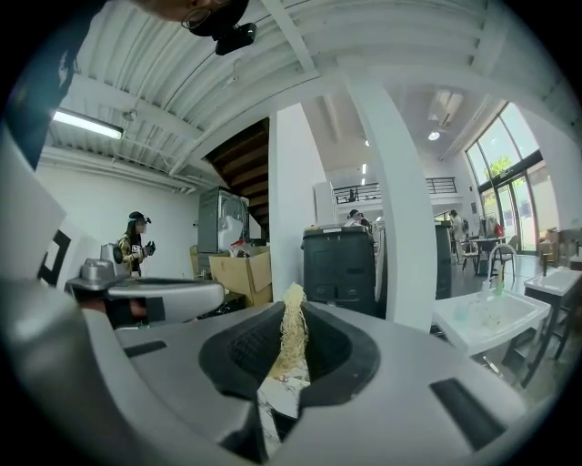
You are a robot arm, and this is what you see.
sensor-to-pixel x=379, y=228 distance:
123 cm
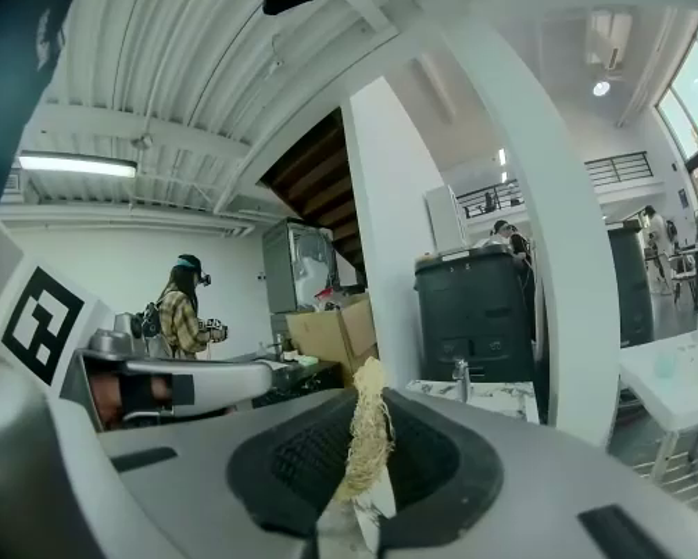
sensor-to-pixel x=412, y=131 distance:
254 cm
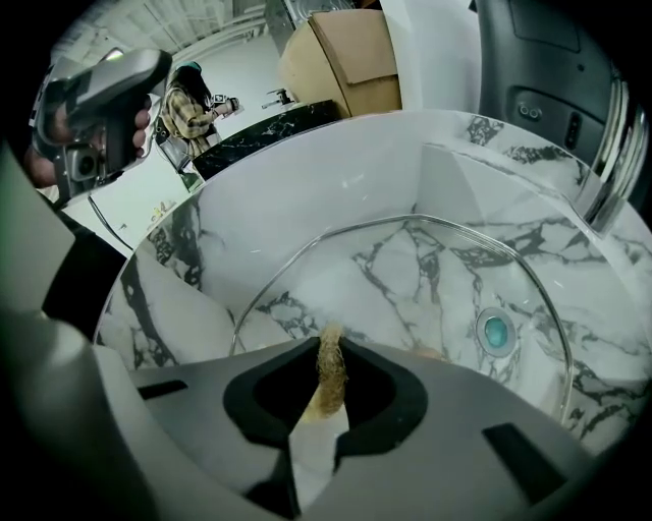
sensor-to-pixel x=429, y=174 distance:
16 cm
